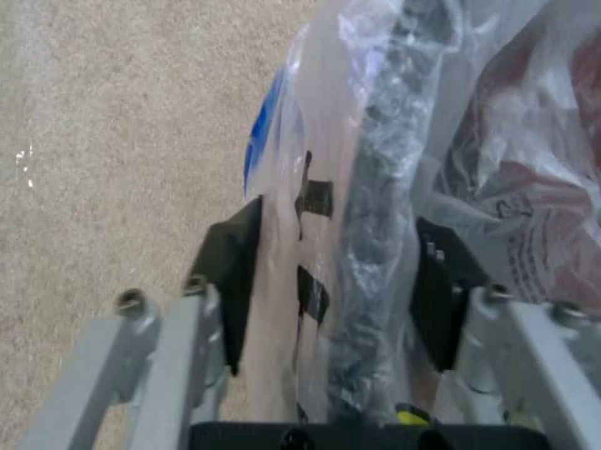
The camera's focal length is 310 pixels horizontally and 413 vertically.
Q1. depth from camera for the point at (231,400)
(a) 635 mm
(b) 308 mm
A1. (b)

Q2. depth from camera for the point at (123,274)
(a) 517 mm
(b) 295 mm
A2. (b)

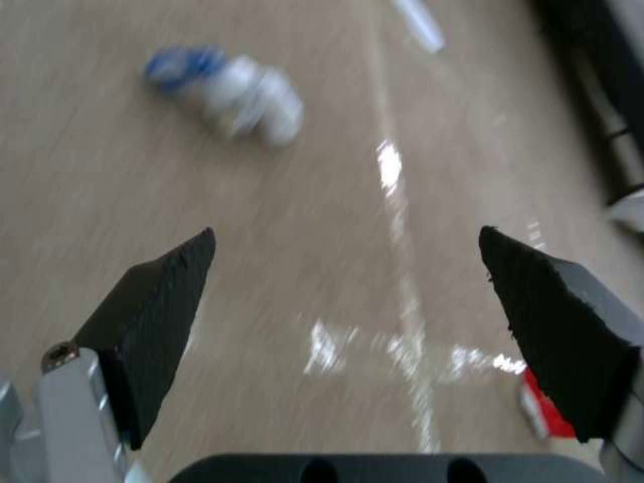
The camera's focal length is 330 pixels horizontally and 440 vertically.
Q3. depth from camera for the point at (231,124)
(a) 395 mm
(b) 760 mm
A3. (a)

Q4. depth from camera for the wad at (228,94)
(a) 376 mm
(b) 958 mm
(c) 235 mm
(d) 600 mm
A4. (a)

